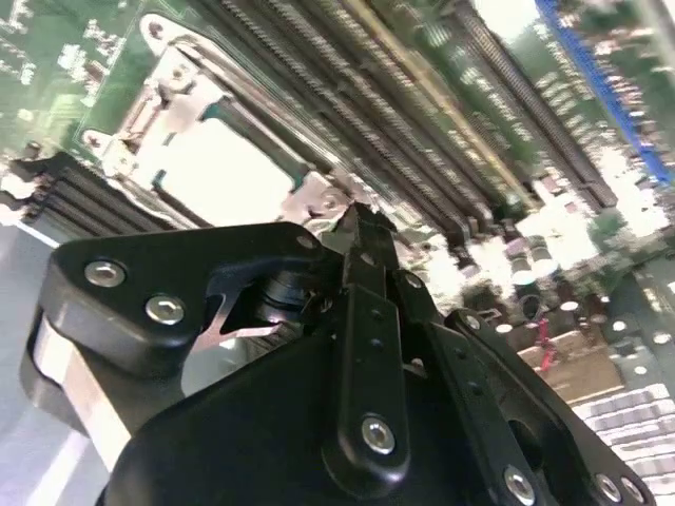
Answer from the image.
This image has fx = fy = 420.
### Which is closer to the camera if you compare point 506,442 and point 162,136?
point 506,442

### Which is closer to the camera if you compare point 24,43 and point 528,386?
point 528,386

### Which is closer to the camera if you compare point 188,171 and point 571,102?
point 571,102

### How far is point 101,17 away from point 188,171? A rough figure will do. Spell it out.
five centimetres

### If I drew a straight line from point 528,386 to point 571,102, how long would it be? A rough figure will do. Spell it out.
nine centimetres

